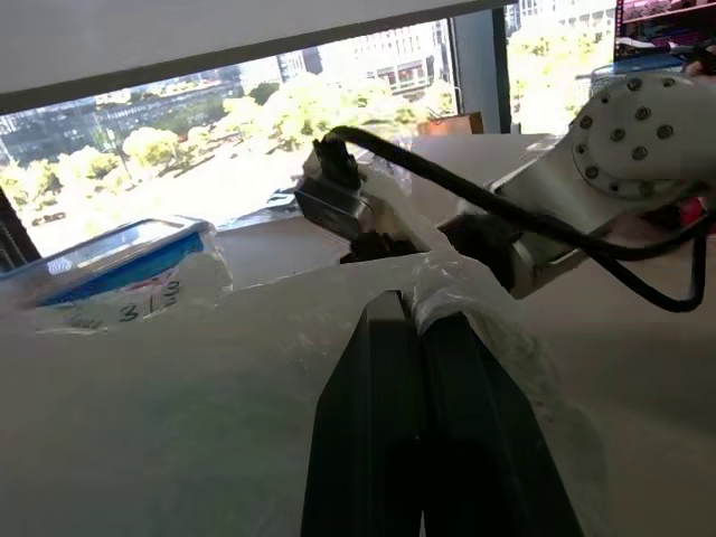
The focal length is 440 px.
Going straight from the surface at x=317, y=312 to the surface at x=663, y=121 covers 18.4 centimetres.
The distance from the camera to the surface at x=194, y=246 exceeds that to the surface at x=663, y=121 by 25.9 centimetres.
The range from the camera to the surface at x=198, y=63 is 62.0 centimetres.
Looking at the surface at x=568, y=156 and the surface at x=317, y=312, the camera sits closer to the surface at x=317, y=312.
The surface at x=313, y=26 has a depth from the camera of 70.8 centimetres.
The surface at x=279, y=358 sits 11.2 centimetres from the camera.
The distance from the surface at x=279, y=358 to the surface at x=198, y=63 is 63.4 centimetres.
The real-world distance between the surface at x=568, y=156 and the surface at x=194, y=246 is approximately 35.8 centimetres.
